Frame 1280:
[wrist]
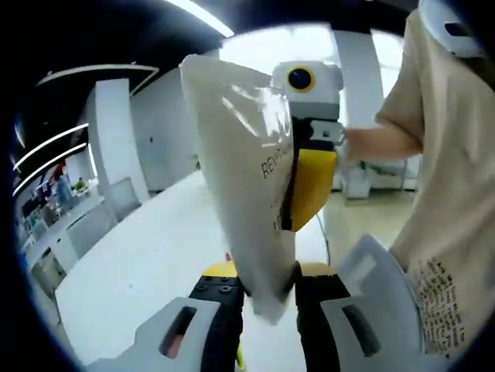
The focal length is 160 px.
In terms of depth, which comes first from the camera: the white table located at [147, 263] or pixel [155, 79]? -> the white table located at [147, 263]
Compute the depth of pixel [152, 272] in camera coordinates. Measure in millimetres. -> around 423 mm
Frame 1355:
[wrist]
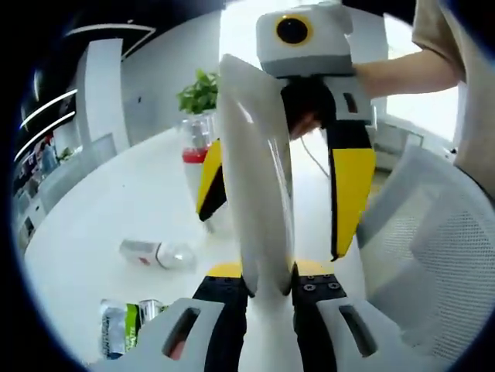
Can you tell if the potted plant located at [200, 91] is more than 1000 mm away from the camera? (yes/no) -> no
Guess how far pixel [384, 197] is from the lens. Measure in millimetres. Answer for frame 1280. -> around 1947 mm
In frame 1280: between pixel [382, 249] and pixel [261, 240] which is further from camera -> pixel [382, 249]
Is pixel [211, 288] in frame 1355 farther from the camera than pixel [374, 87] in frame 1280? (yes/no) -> no
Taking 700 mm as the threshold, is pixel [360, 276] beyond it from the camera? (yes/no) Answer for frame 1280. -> no
